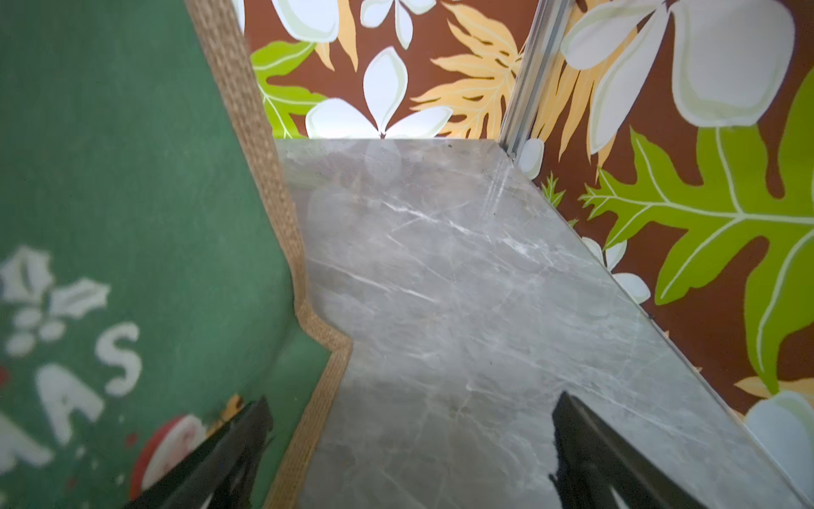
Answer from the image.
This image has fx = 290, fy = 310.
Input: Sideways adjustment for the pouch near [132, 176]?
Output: 7.5 cm to the left
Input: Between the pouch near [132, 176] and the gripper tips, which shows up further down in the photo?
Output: the gripper tips
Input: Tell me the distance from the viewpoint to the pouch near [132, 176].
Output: 7.8 cm
